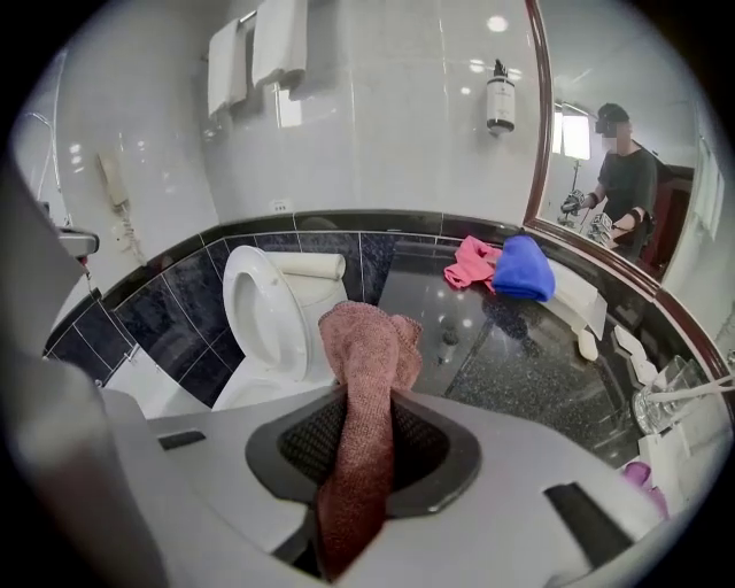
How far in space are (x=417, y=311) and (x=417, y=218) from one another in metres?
0.31

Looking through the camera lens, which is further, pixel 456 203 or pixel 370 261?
pixel 370 261

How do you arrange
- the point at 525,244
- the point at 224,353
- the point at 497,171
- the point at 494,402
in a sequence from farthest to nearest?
the point at 224,353
the point at 497,171
the point at 525,244
the point at 494,402

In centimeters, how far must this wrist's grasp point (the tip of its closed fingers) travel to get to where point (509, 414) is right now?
16.1

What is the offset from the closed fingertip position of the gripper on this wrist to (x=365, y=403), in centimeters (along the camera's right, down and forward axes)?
(0.5, 0.4, -2.2)

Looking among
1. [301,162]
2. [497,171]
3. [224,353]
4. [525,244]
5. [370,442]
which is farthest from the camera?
[224,353]

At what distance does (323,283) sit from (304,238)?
176 millimetres

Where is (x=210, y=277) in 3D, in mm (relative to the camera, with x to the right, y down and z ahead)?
(-730, -93, 630)

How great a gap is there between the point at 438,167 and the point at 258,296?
622mm

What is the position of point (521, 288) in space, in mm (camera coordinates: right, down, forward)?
(247, -14, 228)

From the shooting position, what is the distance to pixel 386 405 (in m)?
0.09

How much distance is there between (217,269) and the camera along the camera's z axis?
26.04 inches

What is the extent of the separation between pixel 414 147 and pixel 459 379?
0.49 metres

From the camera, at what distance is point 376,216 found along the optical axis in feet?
1.54

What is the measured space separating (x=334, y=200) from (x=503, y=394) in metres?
0.57

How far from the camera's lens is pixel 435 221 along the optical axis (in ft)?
1.42

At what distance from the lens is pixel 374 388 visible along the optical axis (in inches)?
3.49

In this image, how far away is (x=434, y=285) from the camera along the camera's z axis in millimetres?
312

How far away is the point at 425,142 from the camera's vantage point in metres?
0.33

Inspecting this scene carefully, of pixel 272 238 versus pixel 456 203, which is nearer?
pixel 456 203

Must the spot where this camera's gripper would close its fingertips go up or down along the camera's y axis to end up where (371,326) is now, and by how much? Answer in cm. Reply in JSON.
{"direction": "up", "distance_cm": 3.4}

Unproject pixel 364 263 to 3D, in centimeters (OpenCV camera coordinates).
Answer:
(-1.6, -11.4, 57.3)

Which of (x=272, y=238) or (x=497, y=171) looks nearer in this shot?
(x=497, y=171)

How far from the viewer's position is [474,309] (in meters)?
0.25

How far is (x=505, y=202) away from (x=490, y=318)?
0.35 m

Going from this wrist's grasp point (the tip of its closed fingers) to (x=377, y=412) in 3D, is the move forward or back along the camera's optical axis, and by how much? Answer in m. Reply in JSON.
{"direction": "back", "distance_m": 0.024}

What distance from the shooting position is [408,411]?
74mm
